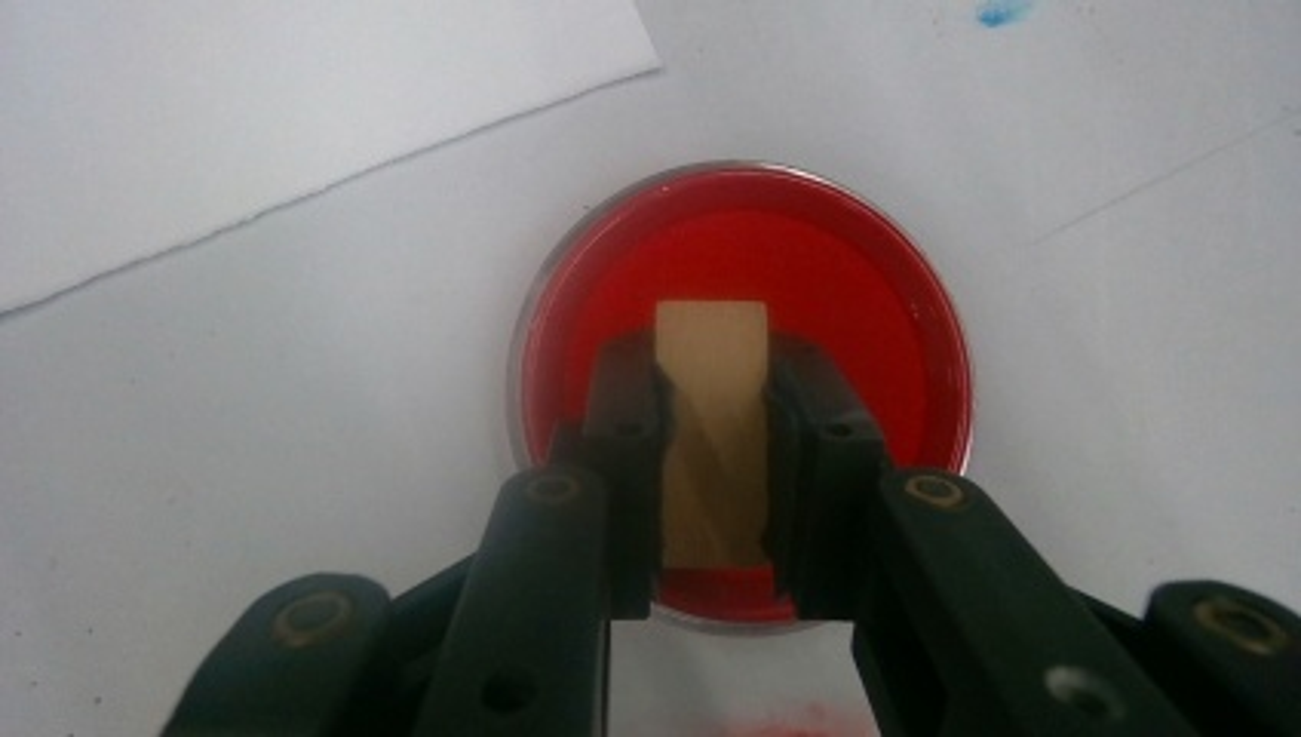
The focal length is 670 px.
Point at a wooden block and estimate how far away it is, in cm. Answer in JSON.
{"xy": [710, 428], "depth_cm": 9.2}
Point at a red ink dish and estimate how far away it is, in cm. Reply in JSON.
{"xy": [876, 308], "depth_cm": 11.7}
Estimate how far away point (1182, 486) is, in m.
0.13
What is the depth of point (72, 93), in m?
0.12
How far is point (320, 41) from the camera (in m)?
0.13
